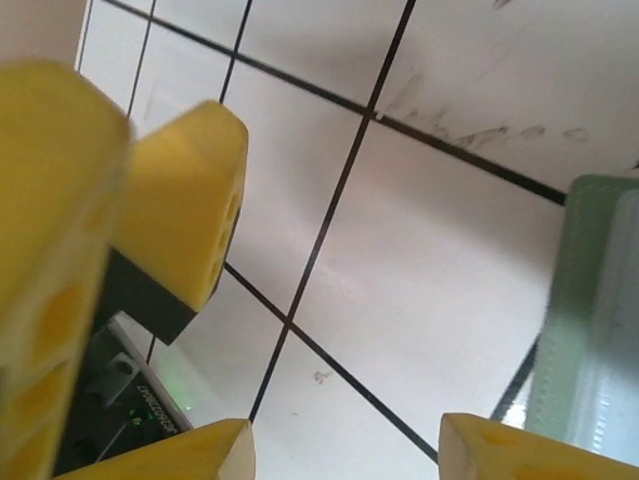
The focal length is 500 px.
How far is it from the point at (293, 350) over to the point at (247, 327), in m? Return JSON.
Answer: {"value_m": 0.035}
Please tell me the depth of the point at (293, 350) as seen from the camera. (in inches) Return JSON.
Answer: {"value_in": 9.0}
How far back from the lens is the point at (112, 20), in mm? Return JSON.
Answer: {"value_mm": 363}
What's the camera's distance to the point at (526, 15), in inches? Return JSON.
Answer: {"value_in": 6.2}
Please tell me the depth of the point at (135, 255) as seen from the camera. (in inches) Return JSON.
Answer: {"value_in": 6.2}
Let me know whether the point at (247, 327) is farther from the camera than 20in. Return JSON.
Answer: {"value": false}
